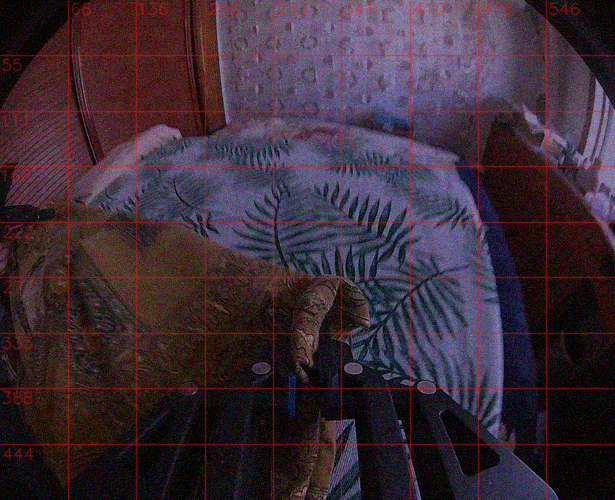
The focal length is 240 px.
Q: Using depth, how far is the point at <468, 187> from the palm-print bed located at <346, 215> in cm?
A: ~93.6 centimetres.
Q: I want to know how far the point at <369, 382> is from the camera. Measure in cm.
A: ~6.4 centimetres.
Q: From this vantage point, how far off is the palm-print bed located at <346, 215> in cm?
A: ~17.9 centimetres.
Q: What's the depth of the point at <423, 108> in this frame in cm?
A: ~142.0 centimetres.
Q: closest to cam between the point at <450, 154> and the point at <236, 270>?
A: The point at <236, 270>.
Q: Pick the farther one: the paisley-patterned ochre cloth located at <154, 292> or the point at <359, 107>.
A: The point at <359, 107>.
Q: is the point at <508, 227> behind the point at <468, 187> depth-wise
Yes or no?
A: Yes.
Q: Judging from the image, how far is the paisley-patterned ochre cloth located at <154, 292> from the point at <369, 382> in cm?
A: ~13.0 centimetres.
